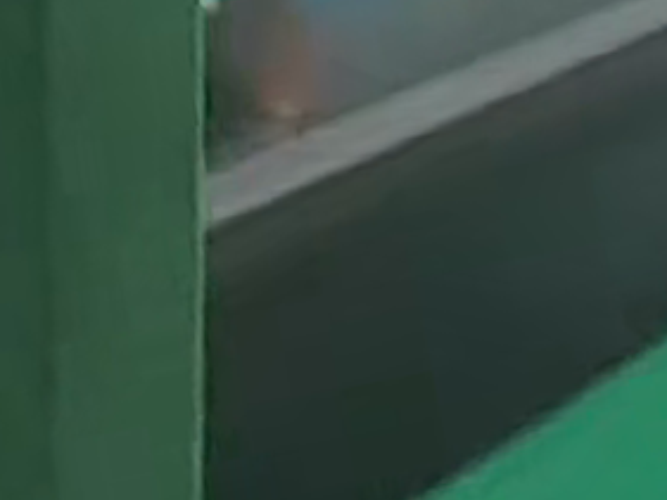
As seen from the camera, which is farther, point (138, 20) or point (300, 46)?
point (300, 46)

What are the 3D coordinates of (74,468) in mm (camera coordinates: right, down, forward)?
(-56, 47, 408)

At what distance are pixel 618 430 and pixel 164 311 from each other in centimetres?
59.6

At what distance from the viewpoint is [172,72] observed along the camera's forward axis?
1.211ft

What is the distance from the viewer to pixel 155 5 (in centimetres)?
36.0

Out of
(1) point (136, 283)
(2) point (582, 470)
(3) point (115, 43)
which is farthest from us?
(2) point (582, 470)

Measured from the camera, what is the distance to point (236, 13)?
2575 mm

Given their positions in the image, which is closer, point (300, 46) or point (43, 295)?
point (43, 295)

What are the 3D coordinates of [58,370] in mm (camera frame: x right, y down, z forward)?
(-58, 25, 394)

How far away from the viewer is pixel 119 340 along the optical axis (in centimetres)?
39.5

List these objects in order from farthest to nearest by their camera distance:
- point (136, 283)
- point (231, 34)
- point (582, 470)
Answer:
point (231, 34) > point (582, 470) > point (136, 283)

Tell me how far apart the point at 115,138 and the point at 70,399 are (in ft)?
0.21

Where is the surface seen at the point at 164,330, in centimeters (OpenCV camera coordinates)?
(-3.6, 1.7, 39.9)

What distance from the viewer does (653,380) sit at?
3.236ft

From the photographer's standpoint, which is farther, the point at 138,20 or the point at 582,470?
the point at 582,470

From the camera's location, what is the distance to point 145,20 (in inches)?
14.12

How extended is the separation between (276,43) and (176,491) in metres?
2.23

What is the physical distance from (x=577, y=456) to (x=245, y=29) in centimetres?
172.2

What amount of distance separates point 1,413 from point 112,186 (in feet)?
0.20

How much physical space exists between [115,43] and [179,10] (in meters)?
0.02

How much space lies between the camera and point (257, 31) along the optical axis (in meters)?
2.60

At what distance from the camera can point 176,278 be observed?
1.306 ft

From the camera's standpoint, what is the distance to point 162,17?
1.189ft
